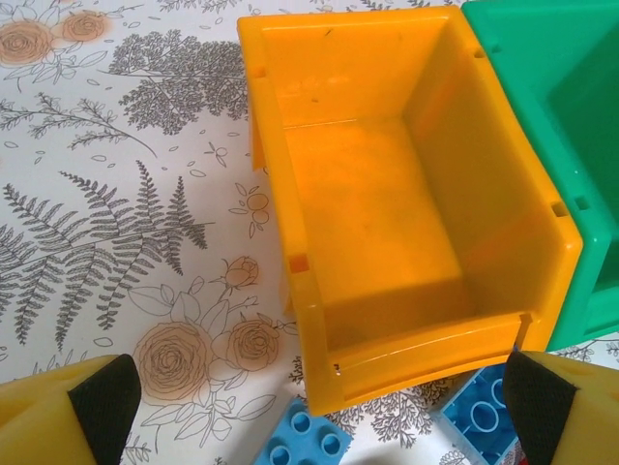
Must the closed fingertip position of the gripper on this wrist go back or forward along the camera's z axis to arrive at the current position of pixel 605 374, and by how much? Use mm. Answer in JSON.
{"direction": "back", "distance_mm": 19}

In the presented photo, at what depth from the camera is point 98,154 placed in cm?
22.9

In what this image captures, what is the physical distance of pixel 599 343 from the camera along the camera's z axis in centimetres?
22.1

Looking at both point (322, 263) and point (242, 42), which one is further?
point (322, 263)

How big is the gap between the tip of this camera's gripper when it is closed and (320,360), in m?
0.053

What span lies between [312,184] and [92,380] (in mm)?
176

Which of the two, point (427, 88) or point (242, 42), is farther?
point (427, 88)

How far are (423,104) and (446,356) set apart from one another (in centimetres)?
15.8

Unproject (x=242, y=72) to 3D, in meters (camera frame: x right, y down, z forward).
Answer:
(-0.050, -0.114, 0.265)

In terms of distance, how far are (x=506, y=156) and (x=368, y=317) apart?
0.109 meters

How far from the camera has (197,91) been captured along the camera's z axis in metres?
0.254

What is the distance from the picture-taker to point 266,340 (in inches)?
7.87

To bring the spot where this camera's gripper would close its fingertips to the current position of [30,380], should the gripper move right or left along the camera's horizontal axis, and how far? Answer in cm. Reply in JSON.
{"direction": "left", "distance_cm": 6.0}

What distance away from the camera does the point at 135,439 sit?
0.578ft

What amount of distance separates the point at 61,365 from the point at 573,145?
0.353 meters

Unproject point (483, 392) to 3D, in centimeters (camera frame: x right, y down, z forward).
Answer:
(8.4, 7.9, 18.5)

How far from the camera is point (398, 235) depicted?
0.230 meters

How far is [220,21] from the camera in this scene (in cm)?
28.1

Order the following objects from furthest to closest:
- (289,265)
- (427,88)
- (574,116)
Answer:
(574,116) > (427,88) > (289,265)

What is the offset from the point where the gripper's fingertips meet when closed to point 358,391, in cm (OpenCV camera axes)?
(1.8, 3.4, 6.9)

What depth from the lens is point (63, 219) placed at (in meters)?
0.211

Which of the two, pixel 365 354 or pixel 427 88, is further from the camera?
pixel 427 88

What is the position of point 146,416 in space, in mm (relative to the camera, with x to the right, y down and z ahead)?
(-80, 88, 180)

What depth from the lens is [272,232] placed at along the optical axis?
0.732 feet

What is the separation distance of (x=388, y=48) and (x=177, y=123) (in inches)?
5.46

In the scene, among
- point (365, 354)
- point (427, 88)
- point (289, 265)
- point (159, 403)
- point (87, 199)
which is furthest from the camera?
point (427, 88)

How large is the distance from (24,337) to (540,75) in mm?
367
